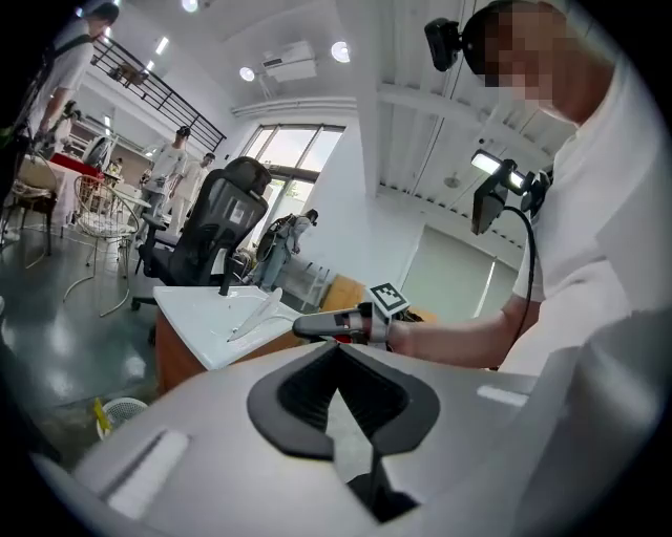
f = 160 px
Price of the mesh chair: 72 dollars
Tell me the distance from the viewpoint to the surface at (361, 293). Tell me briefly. 2.83 metres, roughly.
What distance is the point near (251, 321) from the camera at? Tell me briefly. 0.25 metres.
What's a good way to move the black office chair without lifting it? Push its backrest gently so it rolls.
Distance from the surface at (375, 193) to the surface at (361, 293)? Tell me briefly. Close to 1.97 metres.
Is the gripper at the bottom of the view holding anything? Hard to tell; nothing clearly identifiable.
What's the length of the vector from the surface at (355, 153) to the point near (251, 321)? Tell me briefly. Looks like 4.05 metres.
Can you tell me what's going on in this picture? In a bright, high-ceilinged room, a person in a white shirt with a head-mounted camera works beside a white-topped table, with an office chair and several other people in the background.
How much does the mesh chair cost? 72 dollars
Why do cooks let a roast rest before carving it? Resting helps the meat keep more of its juices when it is cut.
